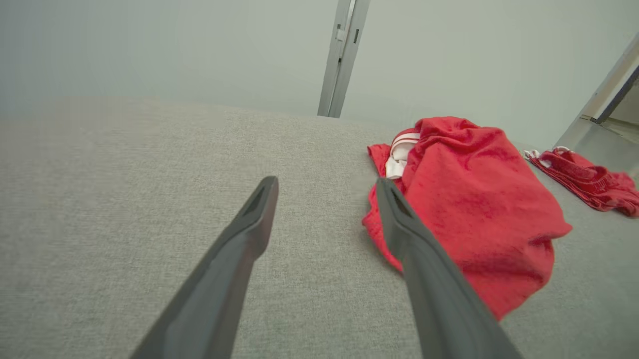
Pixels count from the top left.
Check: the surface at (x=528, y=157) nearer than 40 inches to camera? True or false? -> true
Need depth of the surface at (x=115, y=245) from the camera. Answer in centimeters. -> Depth: 17.7 centimeters.
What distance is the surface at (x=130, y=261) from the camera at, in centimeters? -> Roughly 17.0 centimeters.
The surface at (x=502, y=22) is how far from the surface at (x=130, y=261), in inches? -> Roughly 38.6 inches.
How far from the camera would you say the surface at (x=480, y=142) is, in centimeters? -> I'd estimate 24.6 centimeters.
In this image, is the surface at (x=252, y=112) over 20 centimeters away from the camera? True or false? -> true
